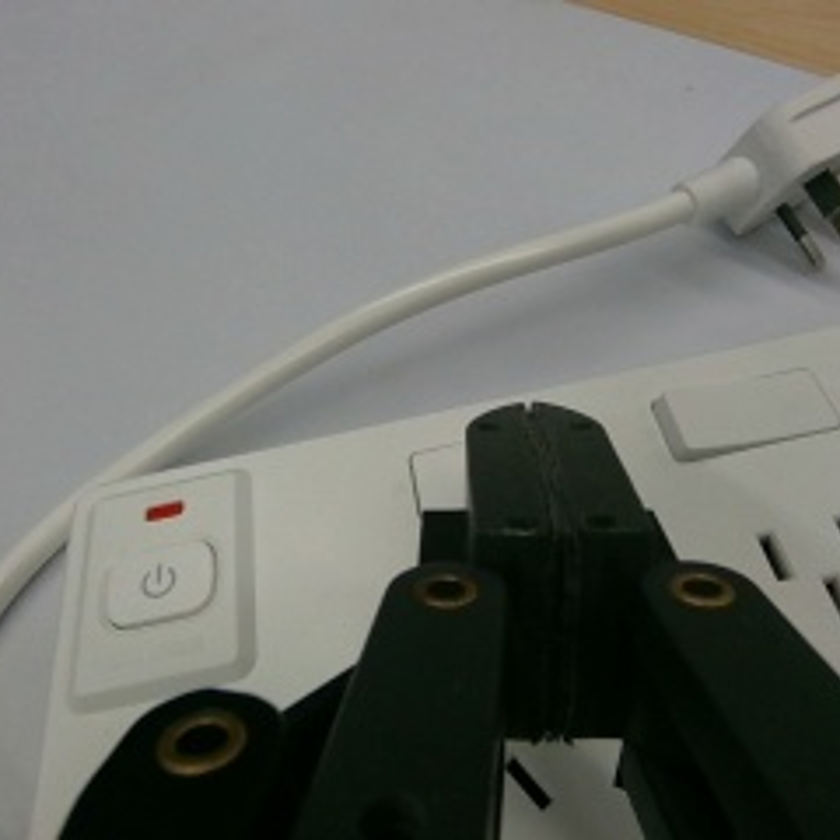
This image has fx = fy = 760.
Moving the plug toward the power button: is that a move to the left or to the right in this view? left
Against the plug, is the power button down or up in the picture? down
